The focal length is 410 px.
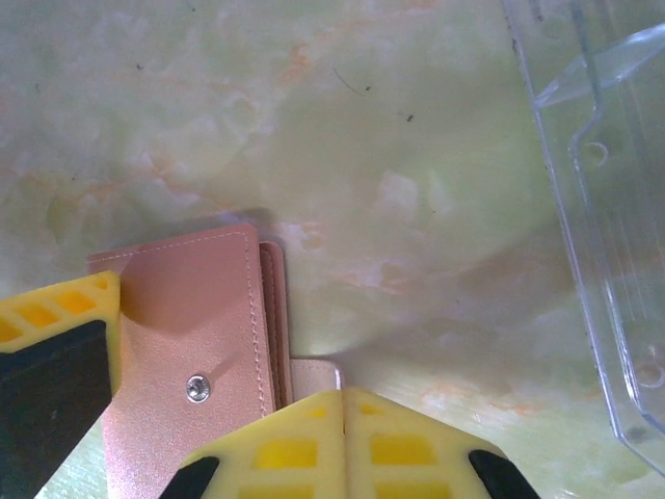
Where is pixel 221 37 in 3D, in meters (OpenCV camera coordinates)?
(-0.041, -0.076, 0.144)

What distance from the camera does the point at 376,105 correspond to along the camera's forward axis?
12.9 cm

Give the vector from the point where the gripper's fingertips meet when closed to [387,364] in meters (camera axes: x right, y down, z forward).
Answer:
(0.015, 0.001, 0.039)

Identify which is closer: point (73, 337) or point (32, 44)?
point (73, 337)

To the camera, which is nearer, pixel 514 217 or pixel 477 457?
pixel 477 457

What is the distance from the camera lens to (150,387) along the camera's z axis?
14.3 centimetres

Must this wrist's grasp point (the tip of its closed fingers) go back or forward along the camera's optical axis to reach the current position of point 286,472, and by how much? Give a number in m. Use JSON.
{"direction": "back", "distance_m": 0.032}

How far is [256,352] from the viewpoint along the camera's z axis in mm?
133

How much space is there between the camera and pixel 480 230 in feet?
0.398

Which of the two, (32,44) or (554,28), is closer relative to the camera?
(554,28)

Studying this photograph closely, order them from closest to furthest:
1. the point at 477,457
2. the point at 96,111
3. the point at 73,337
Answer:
the point at 477,457
the point at 73,337
the point at 96,111

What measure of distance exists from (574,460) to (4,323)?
16.0 centimetres

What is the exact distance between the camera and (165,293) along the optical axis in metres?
0.142

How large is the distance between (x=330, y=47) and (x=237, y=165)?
51mm

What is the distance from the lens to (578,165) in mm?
113

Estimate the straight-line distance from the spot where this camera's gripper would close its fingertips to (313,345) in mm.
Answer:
47

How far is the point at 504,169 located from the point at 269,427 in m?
0.095

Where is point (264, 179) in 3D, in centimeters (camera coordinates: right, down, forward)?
(-2.5, -2.5, 14.1)

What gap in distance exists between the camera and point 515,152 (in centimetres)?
11.8

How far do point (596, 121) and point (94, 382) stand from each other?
160mm

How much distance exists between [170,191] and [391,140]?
0.277 feet

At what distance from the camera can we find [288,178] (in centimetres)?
13.9

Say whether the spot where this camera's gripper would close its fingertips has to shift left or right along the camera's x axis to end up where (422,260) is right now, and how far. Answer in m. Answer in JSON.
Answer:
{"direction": "right", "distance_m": 0.025}

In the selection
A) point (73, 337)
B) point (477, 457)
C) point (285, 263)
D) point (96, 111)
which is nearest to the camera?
point (477, 457)

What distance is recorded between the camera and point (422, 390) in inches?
5.06

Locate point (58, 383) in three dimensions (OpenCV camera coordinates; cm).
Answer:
(-7.1, 3.4, 10.3)

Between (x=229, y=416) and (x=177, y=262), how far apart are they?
55 mm
